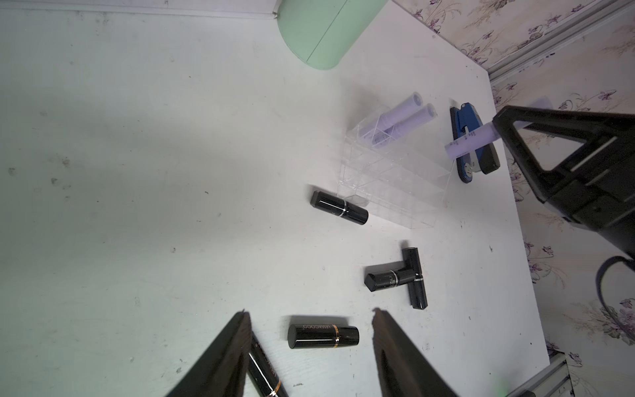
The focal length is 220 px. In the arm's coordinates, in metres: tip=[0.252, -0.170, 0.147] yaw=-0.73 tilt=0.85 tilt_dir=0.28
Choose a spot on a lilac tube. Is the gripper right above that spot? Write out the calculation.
Lilac tube: at (404, 127)
Spot straight below the gripper: (237, 281)
Error right in the picture ~ 0.160 m
Error up in the picture ~ 0.158 m
Picture right, in the arm's axes = (cos(yaw), sin(yaw)) = (cos(-0.73), sin(-0.73)) = (0.745, -0.667)
Picture up, in the arm's axes = (-sin(yaw), cos(yaw)) = (0.667, 0.745)
Move = error right * picture right + error up * picture up = 0.160 * (0.745, -0.667) + 0.158 * (0.667, 0.745) = (0.225, 0.011) m
New position = tip + move = (0.252, -0.170) + (0.225, 0.011) = (0.477, -0.159) m
Distance to move = sqrt(0.225**2 + 0.011**2) = 0.225 m
Lined up (within 0.02 m)? 0.225 >= 0.02, so no
